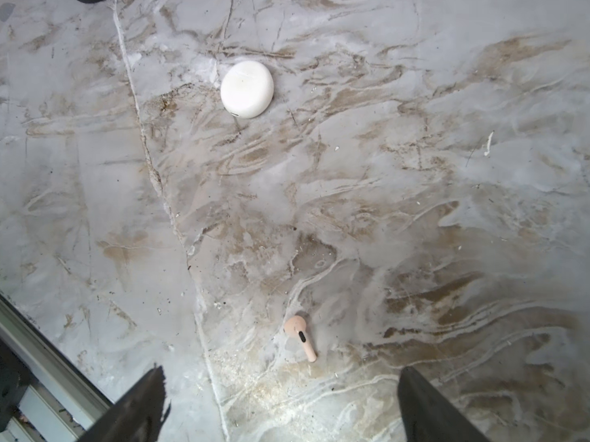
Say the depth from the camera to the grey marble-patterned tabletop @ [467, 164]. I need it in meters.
0.203 meters

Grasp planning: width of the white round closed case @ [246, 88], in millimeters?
48 millimeters

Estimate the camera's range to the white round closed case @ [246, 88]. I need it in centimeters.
24.0 centimeters

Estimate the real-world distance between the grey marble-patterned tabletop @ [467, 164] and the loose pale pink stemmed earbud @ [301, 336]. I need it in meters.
0.173 meters

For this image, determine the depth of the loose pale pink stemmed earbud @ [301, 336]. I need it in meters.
0.205 meters

